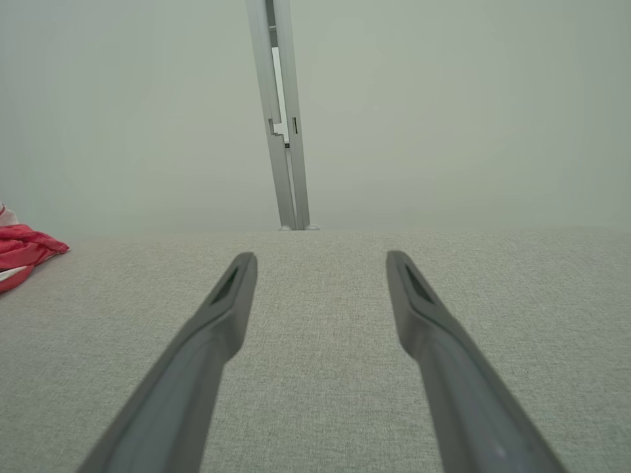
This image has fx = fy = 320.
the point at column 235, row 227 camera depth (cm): 84
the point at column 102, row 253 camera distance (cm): 48
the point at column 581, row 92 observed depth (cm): 62
